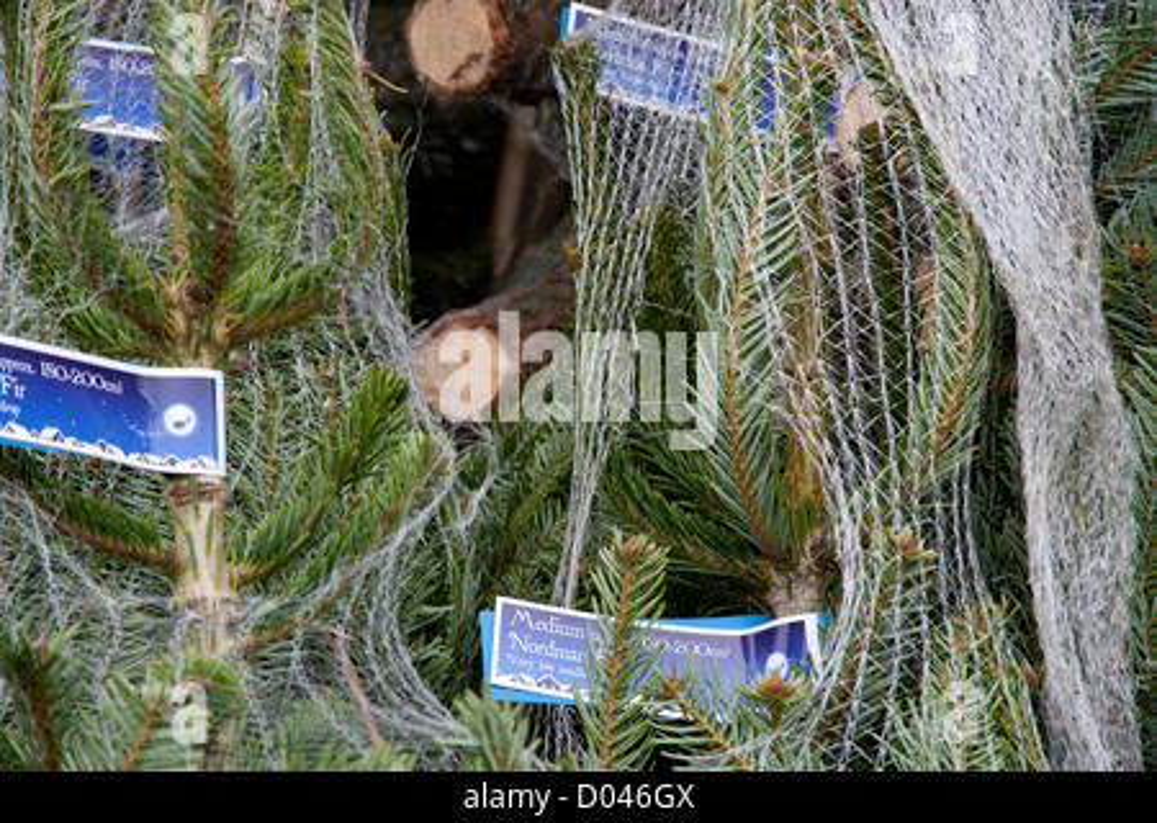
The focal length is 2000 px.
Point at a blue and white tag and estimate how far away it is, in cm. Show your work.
Location: (677, 646)
Endpoints: (484, 651), (818, 646)
Size in pixels = sqrt((818 - 484)**2 + (651 - 646)**2) = 334 px
Real size ~ 17.3 cm
Depth = focal length * real size / size in pixels = 2000 * 17.3 / 334 = 103.6 cm
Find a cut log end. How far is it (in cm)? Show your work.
Location: (464, 369)
Endpoints: (464, 420), (466, 315)
Size in pixels = sqrt((466 - 464)**2 + (420 - 315)**2) = 105 px
Real size ~ 6.9 cm
Depth = focal length * real size / size in pixels = 2000 * 6.9 / 105 = 131.4 cm
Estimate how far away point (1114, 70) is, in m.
1.16
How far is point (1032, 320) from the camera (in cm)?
101.7
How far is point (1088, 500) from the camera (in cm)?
101.9
